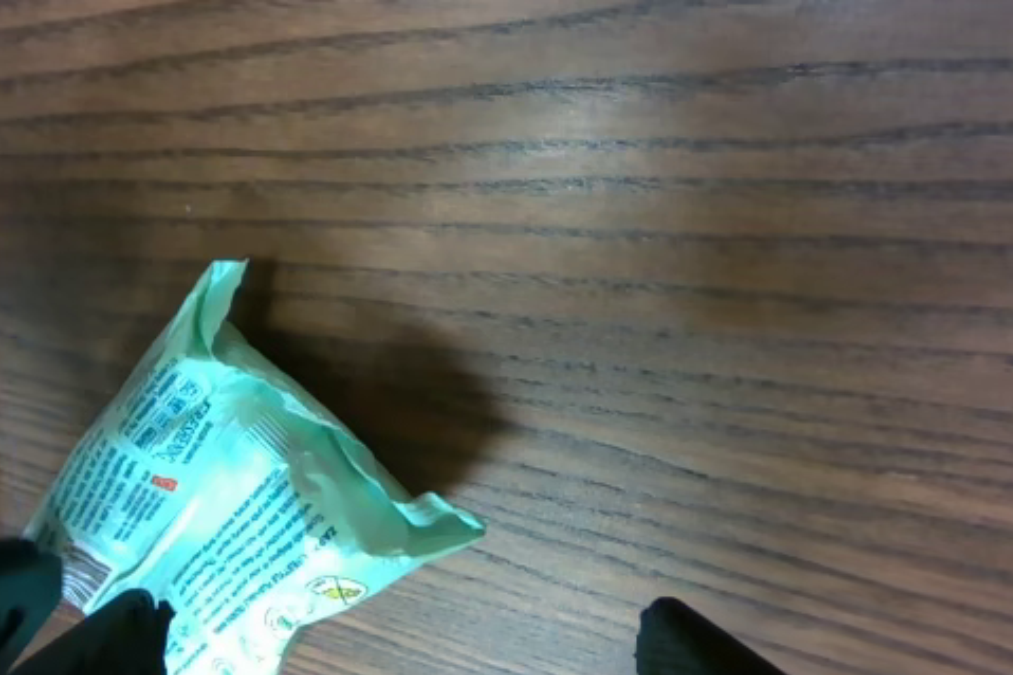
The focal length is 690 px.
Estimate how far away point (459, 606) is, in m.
0.17
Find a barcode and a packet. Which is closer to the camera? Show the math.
Barcode: pixel (87, 572), depth ≈ 17.6 cm
Packet: pixel (223, 504), depth ≈ 14.0 cm
Comparison: 14.0 < 17.6
Answer: packet
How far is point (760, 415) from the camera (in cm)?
12.6
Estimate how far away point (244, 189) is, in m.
0.14
